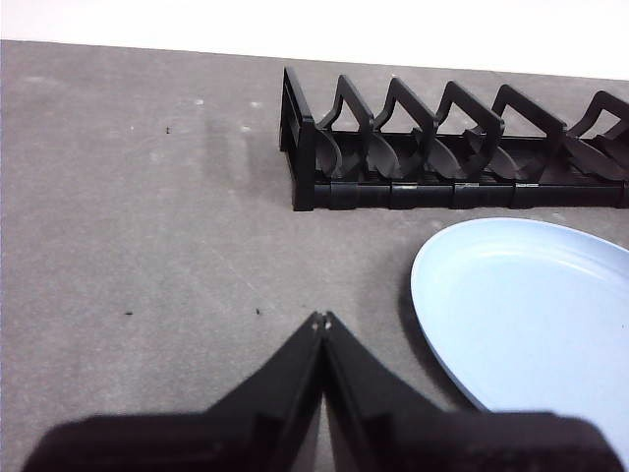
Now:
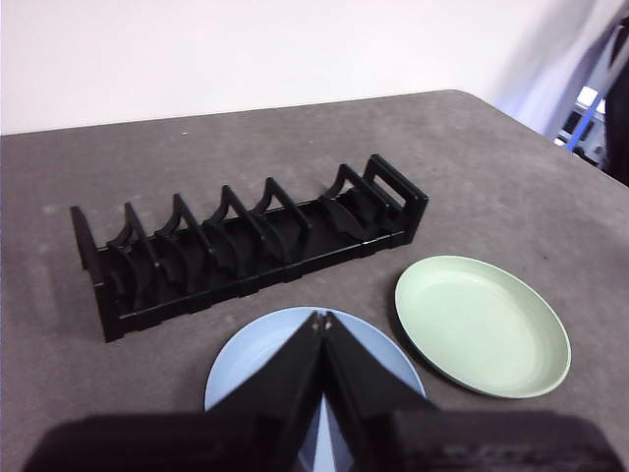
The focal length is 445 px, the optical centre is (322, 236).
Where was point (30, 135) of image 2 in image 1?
[249, 56]
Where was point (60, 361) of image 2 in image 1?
[244, 213]
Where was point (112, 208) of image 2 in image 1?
[315, 114]
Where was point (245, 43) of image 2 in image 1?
out of view
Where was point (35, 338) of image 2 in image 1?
[223, 190]
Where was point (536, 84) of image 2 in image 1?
out of view
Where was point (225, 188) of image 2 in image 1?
[450, 84]
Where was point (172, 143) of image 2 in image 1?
[380, 79]
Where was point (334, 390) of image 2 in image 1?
on the gripper
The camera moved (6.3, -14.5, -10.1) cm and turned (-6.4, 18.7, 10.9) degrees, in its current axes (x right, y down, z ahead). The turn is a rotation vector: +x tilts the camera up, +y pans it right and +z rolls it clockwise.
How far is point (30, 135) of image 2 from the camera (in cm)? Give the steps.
Same point in image 1: (249, 56)
Lens distortion: small
Corrected for the turn = (249, 56) rotated by (6.4, -18.7, -10.9) degrees = (29, 2)
Parallax in y = 2 - 135 = -133 px
Pixels from centre = 2 - 236 = -234 px
Depth = (focal length * move down - pixels from centre * move ahead) / parallax = (445 * (-14.5) - (-234) * (-10.1)) / (-133) = (-6452.5 - 2363.4) / (-133) = -8815.9 / (-133) = 66.3 cm
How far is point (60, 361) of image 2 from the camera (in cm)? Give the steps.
Same point in image 1: (244, 213)
Lens distortion: small
Corrected for the turn = (244, 213) rotated by (6.4, -18.7, -10.9) degrees = (69, 189)
Parallax in y = 189 - 361 = -172 px
Pixels from centre = 189 - 236 = -47 px
Depth = (focal length * move down - pixels from centre * move ahead) / parallax = (445 * (-14.5) - (-47) * (-10.1)) / (-172) = (-6452.5 - 474.7) / (-172) = -6927.2 / (-172) = 40.3 cm
